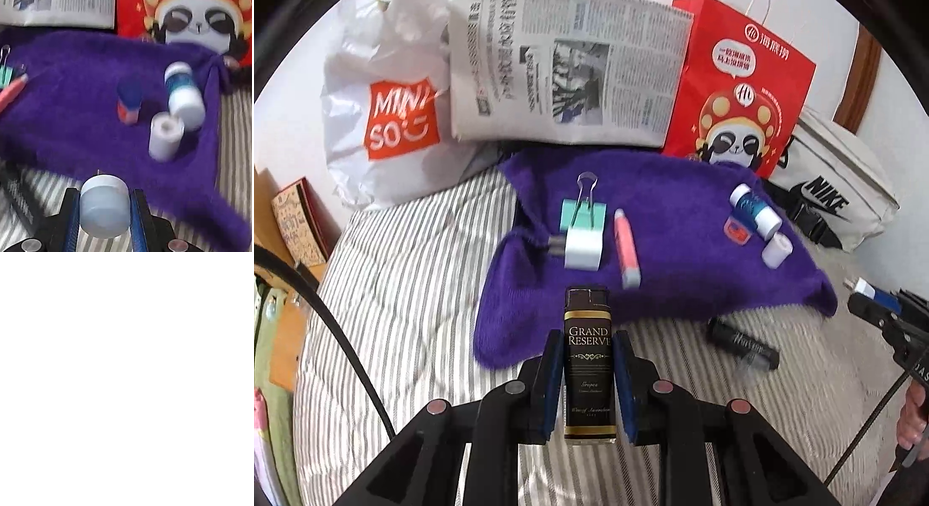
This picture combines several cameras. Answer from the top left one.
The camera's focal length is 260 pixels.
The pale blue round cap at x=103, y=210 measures 21 millimeters across.
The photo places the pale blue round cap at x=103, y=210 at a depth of 101 millimeters.
